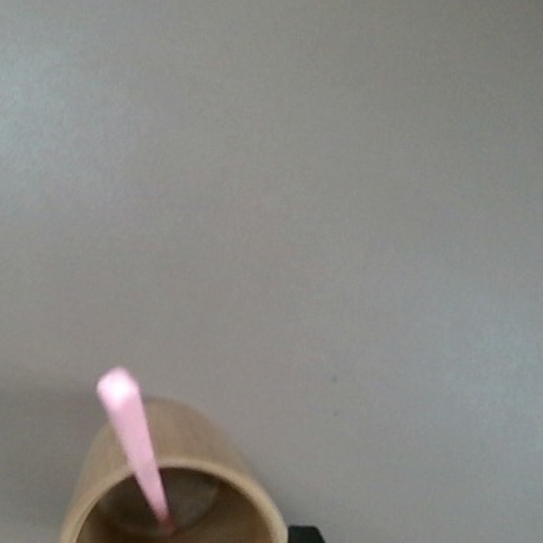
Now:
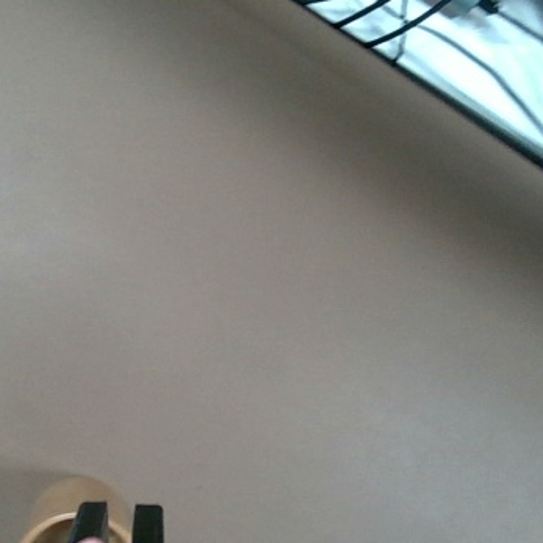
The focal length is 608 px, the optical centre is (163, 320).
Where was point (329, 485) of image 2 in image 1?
[538, 404]
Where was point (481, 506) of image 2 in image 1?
out of view
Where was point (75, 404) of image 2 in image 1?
[145, 290]
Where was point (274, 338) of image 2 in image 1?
[451, 178]
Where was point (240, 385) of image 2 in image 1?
[398, 253]
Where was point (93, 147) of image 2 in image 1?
out of view
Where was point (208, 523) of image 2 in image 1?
[354, 465]
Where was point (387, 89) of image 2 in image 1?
out of view
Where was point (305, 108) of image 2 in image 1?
out of view
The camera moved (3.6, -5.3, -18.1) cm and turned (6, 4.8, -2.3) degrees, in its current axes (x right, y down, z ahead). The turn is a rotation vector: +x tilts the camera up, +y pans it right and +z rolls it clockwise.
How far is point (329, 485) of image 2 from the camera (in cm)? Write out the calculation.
Match in image 1: (538, 404)
Lens distortion: small
Without the rotation = (538, 404) rotated by (-6, -4.8, 2.3) degrees = (473, 478)
Disparity in x = 473 - 329 = 144 px
Pixels from centre = 473 - 163 = 310 px
Depth = (focal length · move right - pixels from centre · move ahead) / disparity = (608 · 3.6 - 310 · (-18.1)) / 144 = (2188.8 - (-5611)) / 144 = 7799.8 / 144 = 54.2 cm
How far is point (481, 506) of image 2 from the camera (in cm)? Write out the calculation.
Match in image 1: out of view, so can't triangulate
Depth by eye ≈ 55.0 cm
